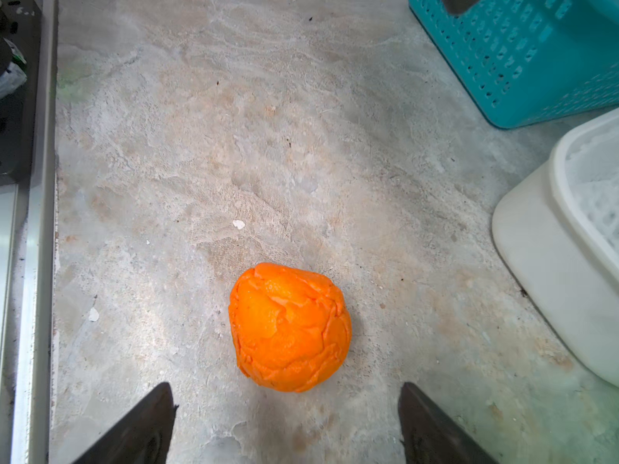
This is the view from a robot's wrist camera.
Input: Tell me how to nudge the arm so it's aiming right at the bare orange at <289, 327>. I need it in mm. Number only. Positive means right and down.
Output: 3, -6
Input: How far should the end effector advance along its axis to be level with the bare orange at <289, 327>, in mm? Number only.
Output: 26
